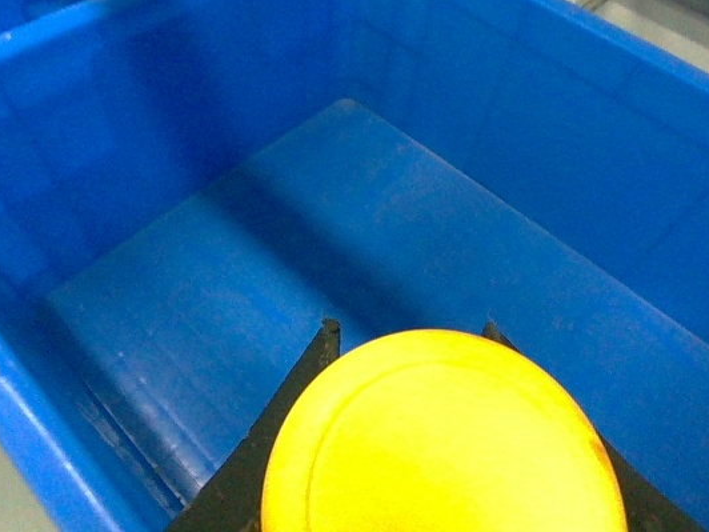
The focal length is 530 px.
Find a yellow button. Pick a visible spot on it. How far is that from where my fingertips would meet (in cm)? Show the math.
Where the fingertips would meet: pixel (404, 346), depth ≈ 10.1 cm
Yellow button: pixel (444, 439), depth ≈ 6.3 cm
Forward = object depth - fingertip depth = 6.3 - 10.1 = -3.8 cm
Right of the fingertips ≈ 0.1 cm
Down from the fingertips ≈ 0.2 cm
Distance = sqrt(forward^2 + right^2 + down^2) = sqrt((-3.8)^2 + 0.1^2 + 0.2^2) = 3.8 cm
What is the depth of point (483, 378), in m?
0.07
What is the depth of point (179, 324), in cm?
34.2
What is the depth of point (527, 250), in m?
0.39
